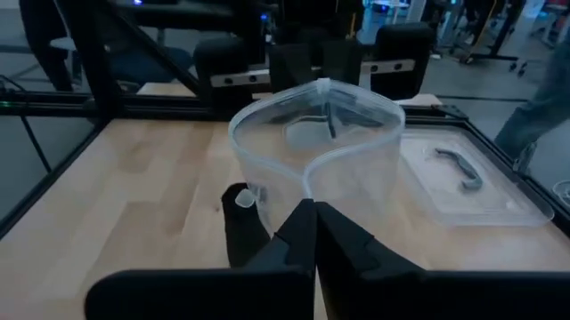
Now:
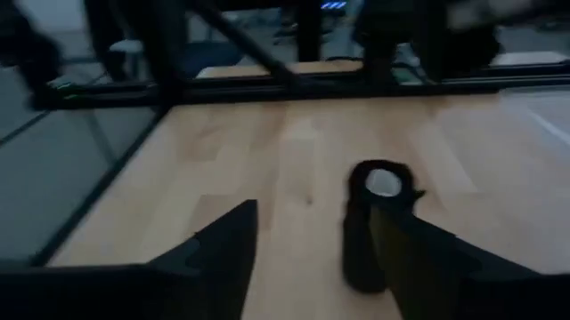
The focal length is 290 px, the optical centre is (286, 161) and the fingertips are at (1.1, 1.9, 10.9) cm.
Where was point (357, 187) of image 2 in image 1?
[227, 202]
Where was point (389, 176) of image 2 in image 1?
[250, 194]
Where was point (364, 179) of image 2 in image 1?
[236, 195]
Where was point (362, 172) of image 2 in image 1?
[234, 191]
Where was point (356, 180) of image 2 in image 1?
[225, 197]
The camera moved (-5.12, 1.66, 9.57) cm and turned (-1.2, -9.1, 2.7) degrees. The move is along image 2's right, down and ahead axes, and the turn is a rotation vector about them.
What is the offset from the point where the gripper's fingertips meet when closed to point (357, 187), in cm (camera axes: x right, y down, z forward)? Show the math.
In image 1: (227, 202)
Lens distortion: small
Without the rotation = (227, 202) rotated by (1.2, 9.1, -2.7) degrees = (276, 197)
Shift in x = 276 - 357 = -81 px
Pixels from centre = 276 - 286 = -10 px
Depth = (focal length · move right - pixels from centre · move ahead) / shift = (290 · (-5.12) - (-10) · 9.57) / (-81) = (-1484.8 - (-95.7)) / (-81) = -1389.1 / (-81) = 17.1 cm
Right of the camera = (x - centre x) · depth / focal length = (357 - 286) · 17.1 / 290 = 4.2 cm
Down from the camera = (y - centre y) · depth / focal length = (187 - 161) · 17.1 / 290 = 1.5 cm
From the fingertips = (right, down, depth) - fingertips = (4.2, 1.5, 17.1) - (1.1, 1.9, 10.9) = (3.1, -0.4, 6.2) cm
Between the fingers? no
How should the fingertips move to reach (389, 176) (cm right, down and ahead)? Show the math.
In image 1: (250, 194)
Lens distortion: small
Without the rotation = (250, 194) rotated by (1.2, 9.1, -2.7) degrees = (298, 188)
Shift in x = 298 - 389 = -91 px
Pixels from centre = 298 - 286 = 12 px
Depth = (focal length · move right - pixels from centre · move ahead) / shift = (290 · (-5.12) - 12 · 9.57) / (-91) = (-1484.8 - 114.84) / (-91) = -1599.64 / (-91) = 17.6 cm
Right of the camera = (x - centre x) · depth / focal length = (389 - 286) · 17.6 / 290 = 6.3 cm
Down from the camera = (y - centre y) · depth / focal length = (176 - 161) · 17.6 / 290 = 0.9 cm
From the fingertips = (right, down, depth) - fingertips = (6.3, 0.9, 17.6) - (1.1, 1.9, 10.9) = (5.2, -1.0, 6.7) cm
Between the fingers? no
